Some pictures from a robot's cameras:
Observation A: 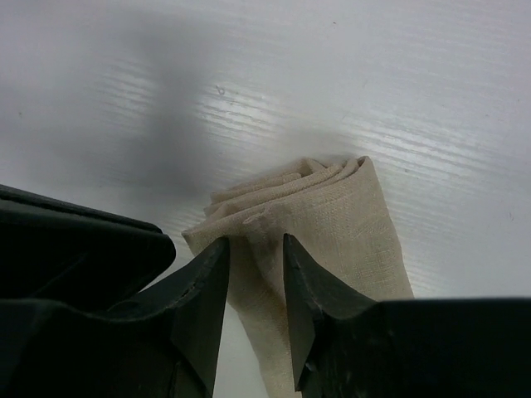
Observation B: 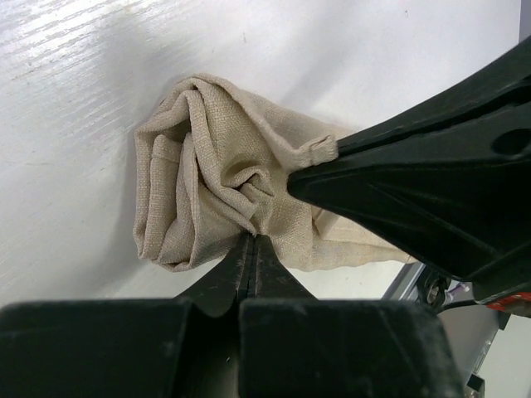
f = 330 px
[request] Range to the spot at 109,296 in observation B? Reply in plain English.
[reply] It's about 15.0 cm away.
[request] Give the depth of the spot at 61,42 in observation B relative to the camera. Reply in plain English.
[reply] 11.7 cm, roughly.
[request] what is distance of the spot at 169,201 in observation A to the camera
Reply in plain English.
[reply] Roughly 19.4 cm from the viewpoint.
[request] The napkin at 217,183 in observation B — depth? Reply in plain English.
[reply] 13.0 cm.
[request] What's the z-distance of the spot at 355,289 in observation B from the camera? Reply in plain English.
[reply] 30.1 cm, roughly.
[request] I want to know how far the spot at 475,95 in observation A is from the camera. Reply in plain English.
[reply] The camera is 17.0 cm from the spot at 475,95 in observation A.
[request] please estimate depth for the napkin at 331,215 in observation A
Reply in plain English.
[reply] 16.2 cm, roughly.
